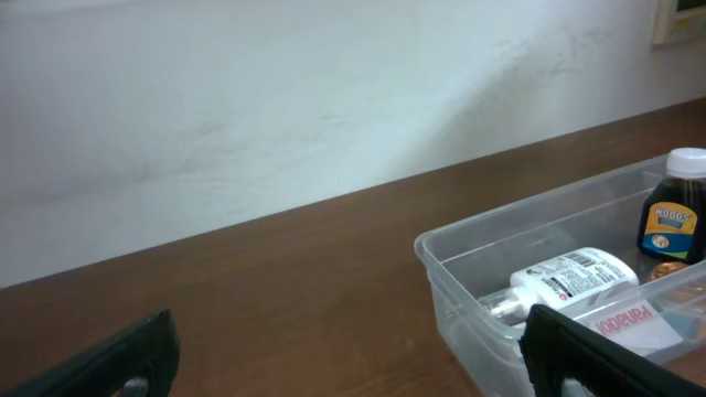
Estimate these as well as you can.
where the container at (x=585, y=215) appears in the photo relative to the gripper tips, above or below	above
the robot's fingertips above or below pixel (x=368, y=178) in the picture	below
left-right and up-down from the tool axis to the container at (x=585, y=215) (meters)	right: 0.243 and down: 0.108
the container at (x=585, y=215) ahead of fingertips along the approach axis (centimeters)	25.8
